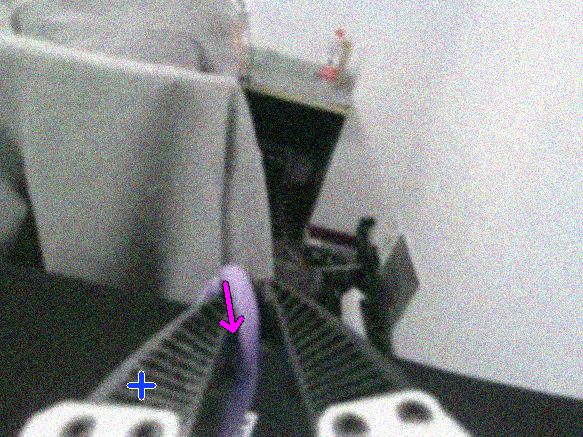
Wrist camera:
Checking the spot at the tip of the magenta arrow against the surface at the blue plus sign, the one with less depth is the surface at the blue plus sign.
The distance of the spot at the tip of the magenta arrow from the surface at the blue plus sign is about 3.2 centimetres.
